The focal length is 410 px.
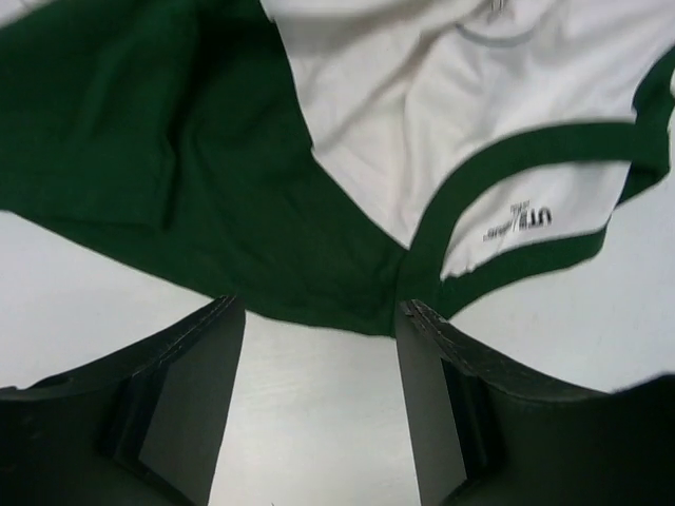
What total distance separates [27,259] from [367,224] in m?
0.203

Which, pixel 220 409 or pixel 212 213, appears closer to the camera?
pixel 220 409

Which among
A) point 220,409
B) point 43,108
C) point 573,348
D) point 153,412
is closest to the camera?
point 153,412

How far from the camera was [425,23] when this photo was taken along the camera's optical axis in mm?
223

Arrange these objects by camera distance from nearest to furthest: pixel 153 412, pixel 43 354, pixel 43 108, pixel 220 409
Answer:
pixel 153 412
pixel 220 409
pixel 43 108
pixel 43 354

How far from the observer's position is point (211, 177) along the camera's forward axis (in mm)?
240

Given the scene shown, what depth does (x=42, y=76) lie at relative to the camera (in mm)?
210

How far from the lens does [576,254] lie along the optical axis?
266mm

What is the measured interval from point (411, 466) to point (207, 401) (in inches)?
9.06

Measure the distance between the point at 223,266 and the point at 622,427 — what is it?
0.754 feet

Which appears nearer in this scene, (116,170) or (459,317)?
(116,170)

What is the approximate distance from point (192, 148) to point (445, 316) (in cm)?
18.9

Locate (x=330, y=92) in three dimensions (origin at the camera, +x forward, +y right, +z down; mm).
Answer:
(236, -2, -96)

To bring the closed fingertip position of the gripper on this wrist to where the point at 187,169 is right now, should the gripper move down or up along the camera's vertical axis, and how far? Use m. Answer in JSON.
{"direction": "up", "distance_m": 0.069}

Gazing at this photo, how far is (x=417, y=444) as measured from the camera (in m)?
0.117

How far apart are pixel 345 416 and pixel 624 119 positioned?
0.856 ft

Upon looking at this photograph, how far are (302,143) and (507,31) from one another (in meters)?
0.131

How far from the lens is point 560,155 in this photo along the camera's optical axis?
25.4 centimetres

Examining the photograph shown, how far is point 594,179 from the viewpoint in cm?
25.6

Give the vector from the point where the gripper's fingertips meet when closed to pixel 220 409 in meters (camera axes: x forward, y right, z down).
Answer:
(-0.026, -0.028, 0.028)

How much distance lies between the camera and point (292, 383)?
27.1cm

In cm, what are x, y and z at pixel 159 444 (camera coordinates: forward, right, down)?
(8.2, -3.5, 3.7)

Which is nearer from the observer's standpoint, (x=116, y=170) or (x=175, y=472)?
(x=175, y=472)

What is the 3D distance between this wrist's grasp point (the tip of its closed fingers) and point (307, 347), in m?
0.126

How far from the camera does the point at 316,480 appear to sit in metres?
0.284

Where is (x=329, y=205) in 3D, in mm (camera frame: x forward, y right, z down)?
(250, -2, -33)

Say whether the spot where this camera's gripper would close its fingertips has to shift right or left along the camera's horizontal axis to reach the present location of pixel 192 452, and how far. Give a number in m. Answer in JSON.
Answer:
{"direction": "left", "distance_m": 0.029}
